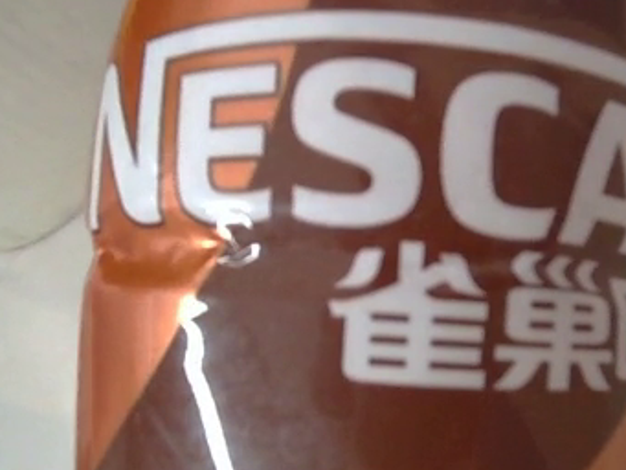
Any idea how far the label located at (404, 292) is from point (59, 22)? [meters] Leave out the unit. 0.377
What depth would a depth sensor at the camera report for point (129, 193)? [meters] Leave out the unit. 0.065
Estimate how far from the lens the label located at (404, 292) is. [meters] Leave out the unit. 0.054
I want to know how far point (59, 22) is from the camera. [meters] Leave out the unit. 0.388
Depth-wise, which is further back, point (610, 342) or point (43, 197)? point (43, 197)
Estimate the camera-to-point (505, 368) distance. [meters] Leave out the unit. 0.054
